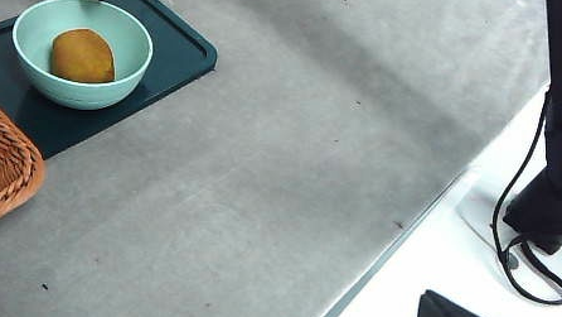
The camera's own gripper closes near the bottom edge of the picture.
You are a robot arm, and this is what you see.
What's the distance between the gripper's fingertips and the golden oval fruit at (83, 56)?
16.8 inches.
